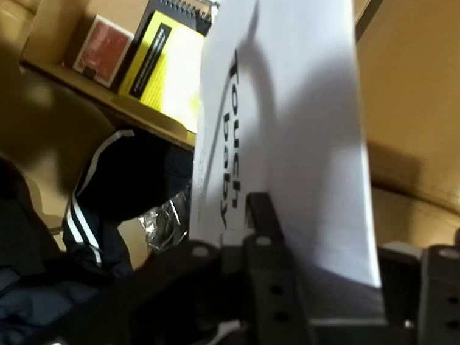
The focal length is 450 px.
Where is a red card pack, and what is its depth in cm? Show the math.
Pixel: (103, 51)
Opposite edges: (84, 42), (122, 60)
Apparent size = sqrt((122 - 84)**2 + (60 - 42)**2) = 42 px
Real size ~ 6.7 cm
Depth = focal length * real size / apparent size = 450 * 6.7 / 42 = 71.8 cm
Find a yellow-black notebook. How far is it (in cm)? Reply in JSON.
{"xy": [171, 61], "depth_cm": 70.0}
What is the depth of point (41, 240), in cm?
63.5
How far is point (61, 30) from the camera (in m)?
0.606
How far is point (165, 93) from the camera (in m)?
0.703
